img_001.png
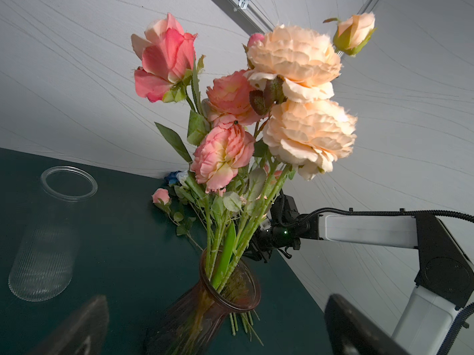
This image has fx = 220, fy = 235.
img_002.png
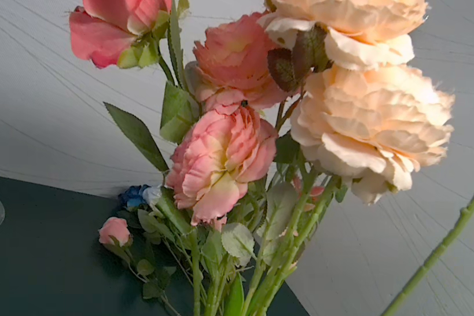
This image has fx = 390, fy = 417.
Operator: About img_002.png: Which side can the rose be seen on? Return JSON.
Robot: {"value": "right"}
